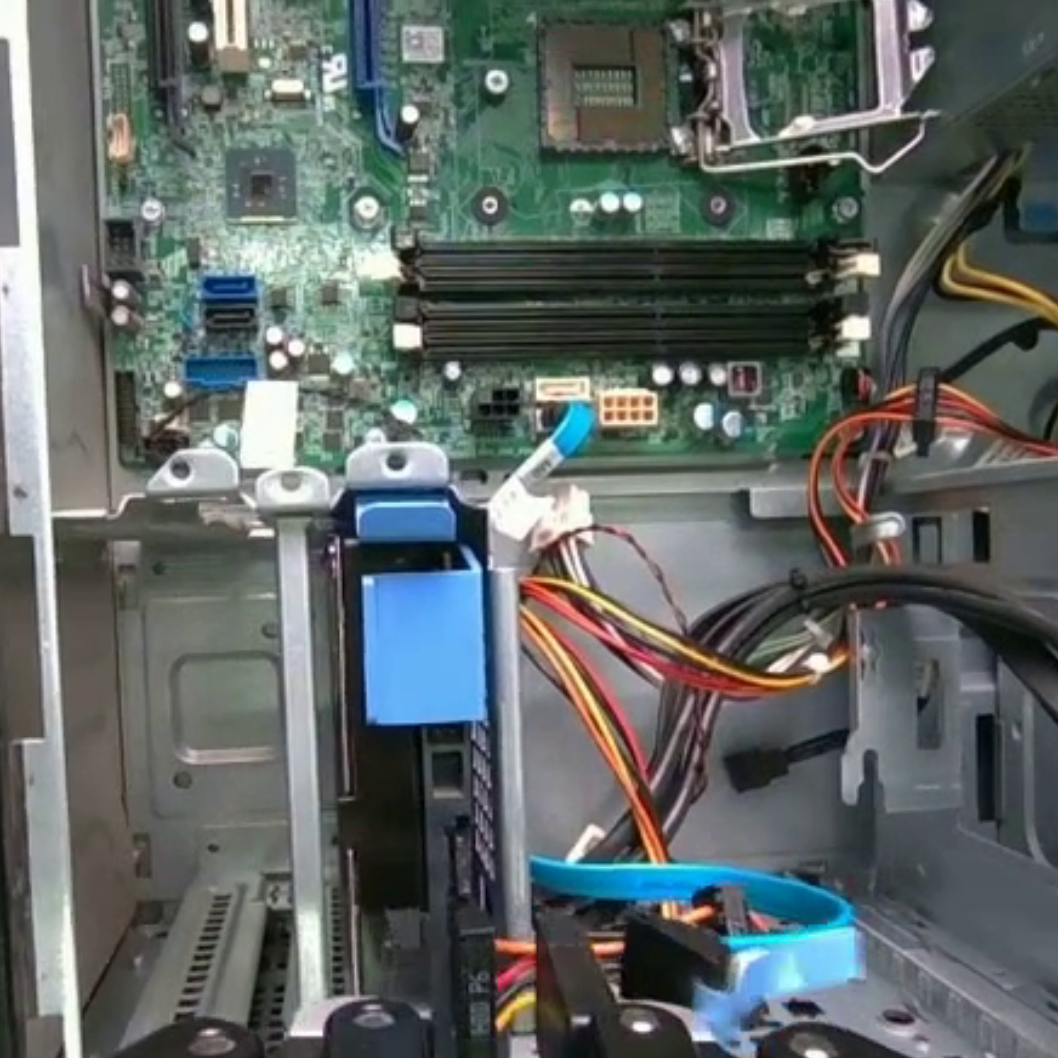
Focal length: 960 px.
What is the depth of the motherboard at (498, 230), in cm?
30.7
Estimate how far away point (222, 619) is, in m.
0.313
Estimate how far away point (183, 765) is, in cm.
31.3
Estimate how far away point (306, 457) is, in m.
0.300
